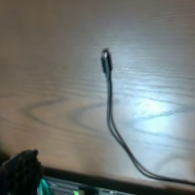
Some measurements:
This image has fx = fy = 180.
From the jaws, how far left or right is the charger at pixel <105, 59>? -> left: 1.1 cm
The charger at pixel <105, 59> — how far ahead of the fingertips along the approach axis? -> 16.9 cm
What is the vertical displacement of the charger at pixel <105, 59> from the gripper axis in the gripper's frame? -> up: 1.0 cm
